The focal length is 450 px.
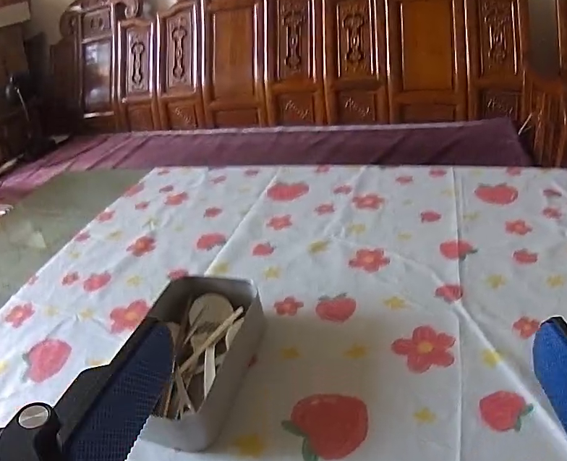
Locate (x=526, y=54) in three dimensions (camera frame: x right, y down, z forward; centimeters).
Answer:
(77.2, -56.8, 120.4)

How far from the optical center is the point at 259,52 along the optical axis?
153.1 cm

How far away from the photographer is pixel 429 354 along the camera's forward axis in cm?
44.9

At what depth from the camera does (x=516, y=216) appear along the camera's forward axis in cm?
64.5

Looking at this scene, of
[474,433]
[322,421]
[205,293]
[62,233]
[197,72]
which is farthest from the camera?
[197,72]

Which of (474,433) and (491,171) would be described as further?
(491,171)

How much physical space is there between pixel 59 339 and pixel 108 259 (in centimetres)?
19.6

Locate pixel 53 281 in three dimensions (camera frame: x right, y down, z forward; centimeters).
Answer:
(-39.6, 9.1, 68.6)

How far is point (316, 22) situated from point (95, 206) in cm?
98.8

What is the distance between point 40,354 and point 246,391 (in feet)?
1.01

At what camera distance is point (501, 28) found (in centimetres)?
121.3

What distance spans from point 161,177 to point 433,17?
3.274 ft

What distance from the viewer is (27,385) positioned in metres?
0.48

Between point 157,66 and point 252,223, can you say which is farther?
point 157,66

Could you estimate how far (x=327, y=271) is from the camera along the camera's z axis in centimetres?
60.9

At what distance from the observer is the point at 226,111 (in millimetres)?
1648

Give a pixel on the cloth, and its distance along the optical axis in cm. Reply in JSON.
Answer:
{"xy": [429, 262], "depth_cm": 58.9}

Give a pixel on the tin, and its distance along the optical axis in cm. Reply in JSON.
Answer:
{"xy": [205, 417], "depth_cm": 37.8}

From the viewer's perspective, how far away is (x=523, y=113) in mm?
1237
